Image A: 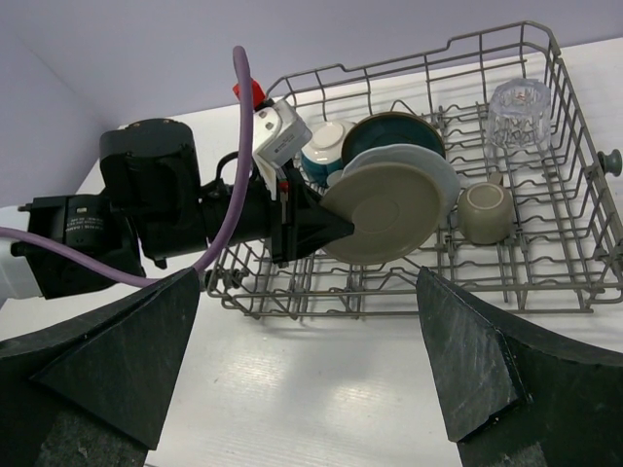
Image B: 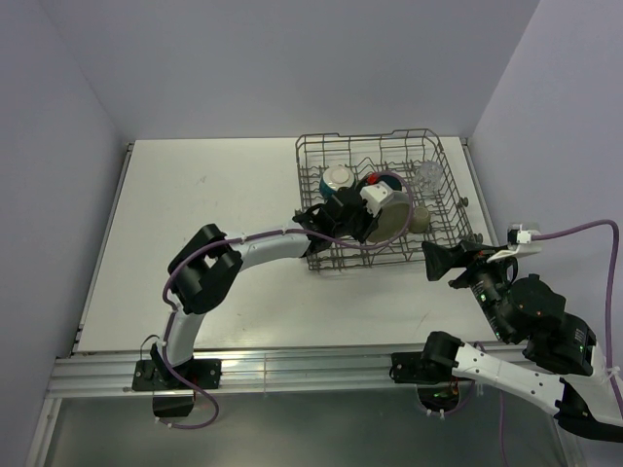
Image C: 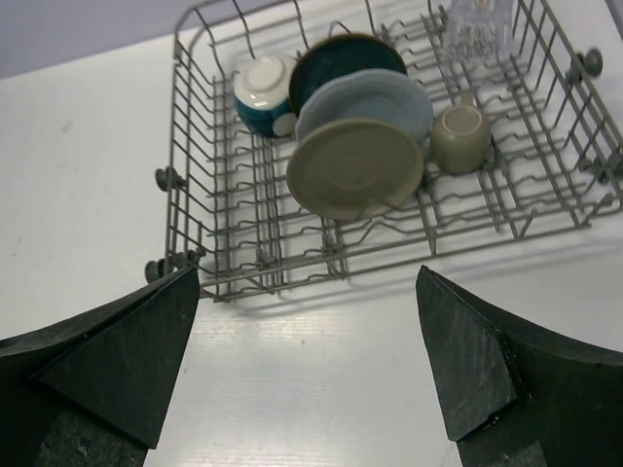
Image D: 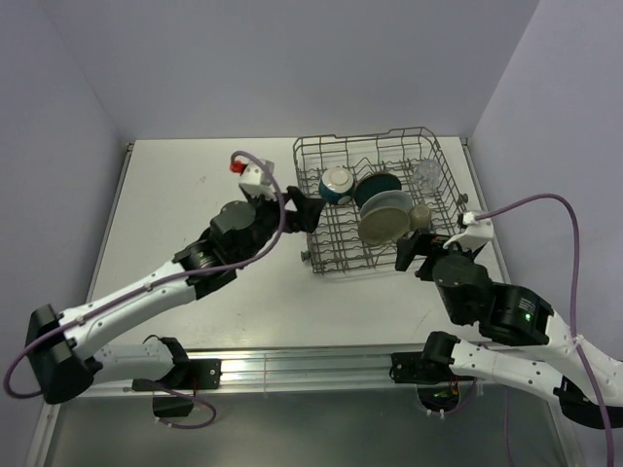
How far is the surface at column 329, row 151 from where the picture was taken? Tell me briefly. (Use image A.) Depth: 578 mm.
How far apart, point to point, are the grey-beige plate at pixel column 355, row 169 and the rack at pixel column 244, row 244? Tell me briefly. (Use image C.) About 175 mm.
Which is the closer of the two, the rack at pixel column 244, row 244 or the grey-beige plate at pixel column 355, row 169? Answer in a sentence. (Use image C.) The closer one is the grey-beige plate.
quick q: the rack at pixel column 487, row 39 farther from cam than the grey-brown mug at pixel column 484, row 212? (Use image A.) yes
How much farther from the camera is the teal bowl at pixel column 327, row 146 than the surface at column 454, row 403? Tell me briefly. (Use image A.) 473 mm, approximately.
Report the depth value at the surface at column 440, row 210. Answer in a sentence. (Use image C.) The surface at column 440, row 210 sits about 433 mm away.
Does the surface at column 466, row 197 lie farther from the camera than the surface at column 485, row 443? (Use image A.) yes
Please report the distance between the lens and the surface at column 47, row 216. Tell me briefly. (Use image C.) Somewhere near 600 mm.
